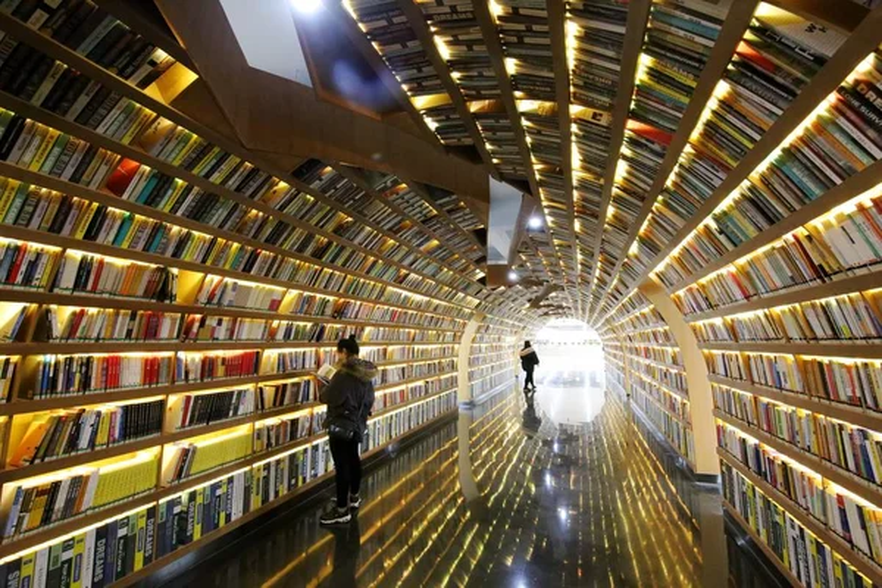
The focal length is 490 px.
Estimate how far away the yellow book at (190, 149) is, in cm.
280.3
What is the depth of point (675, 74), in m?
2.064
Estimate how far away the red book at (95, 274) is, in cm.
269.1
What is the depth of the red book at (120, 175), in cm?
264.3
